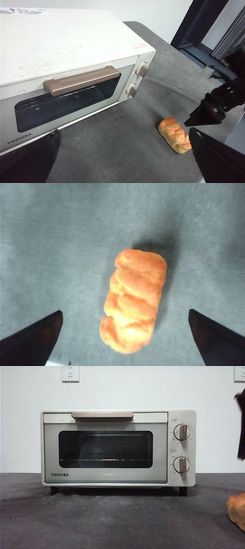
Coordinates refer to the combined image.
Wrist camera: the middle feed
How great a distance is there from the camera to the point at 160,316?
0.660 ft

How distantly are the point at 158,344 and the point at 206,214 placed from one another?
0.154 meters

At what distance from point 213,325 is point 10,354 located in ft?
0.329

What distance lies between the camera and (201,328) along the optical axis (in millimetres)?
103

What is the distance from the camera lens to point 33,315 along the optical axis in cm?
26.5

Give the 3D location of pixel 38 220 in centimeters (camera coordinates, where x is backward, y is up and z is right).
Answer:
(-25.4, 7.9, -12.7)

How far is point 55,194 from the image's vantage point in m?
0.243

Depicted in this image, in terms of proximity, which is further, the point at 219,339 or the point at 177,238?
the point at 177,238

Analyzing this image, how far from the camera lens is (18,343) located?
0.079 metres

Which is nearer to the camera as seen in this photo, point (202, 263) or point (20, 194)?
point (202, 263)

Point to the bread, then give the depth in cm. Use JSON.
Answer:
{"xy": [133, 300], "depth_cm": 15.9}

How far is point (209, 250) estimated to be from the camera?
0.594 feet

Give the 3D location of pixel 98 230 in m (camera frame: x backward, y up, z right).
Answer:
(-0.222, 0.057, -0.035)

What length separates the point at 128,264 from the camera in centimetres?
16.6

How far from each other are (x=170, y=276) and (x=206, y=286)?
3.8cm

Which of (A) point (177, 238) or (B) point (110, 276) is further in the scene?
(B) point (110, 276)

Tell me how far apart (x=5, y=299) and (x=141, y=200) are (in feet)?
0.869

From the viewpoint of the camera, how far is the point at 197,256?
185 mm
